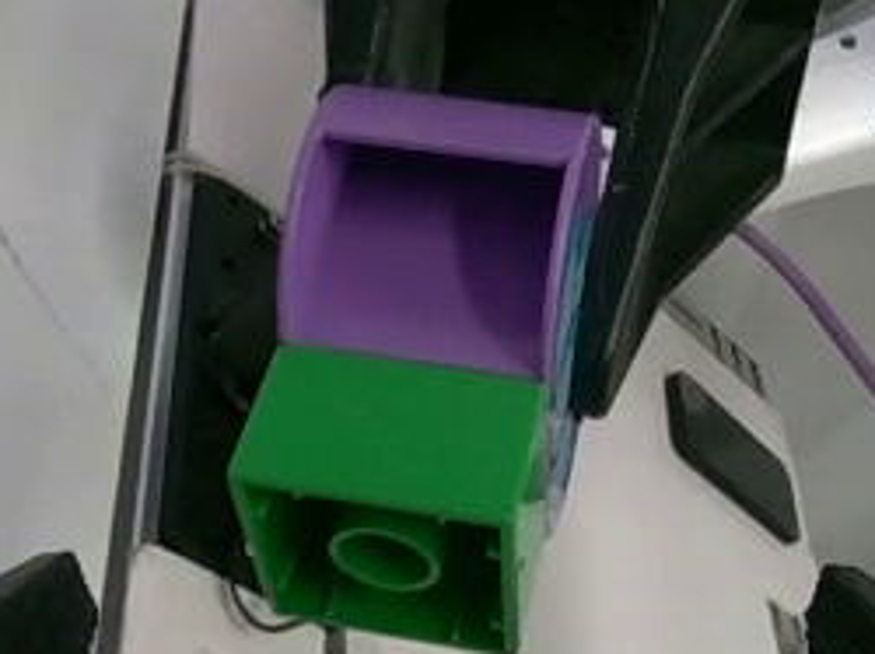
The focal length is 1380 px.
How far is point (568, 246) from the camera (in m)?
0.148
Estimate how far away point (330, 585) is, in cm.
16.4
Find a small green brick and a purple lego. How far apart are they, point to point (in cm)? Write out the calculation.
Small green brick: pixel (386, 477), depth: about 14.4 cm
Purple lego: pixel (435, 204), depth: about 15.5 cm
Difference in the image plane: about 3.1 cm
Depth difference = 15.5 - 14.4 = 1.1 cm
Total distance = sqrt(difference in the image plane^2 + depth difference^2) = sqrt(3.1^2 + 1.1^2) = 3.3 cm
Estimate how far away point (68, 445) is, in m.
0.488
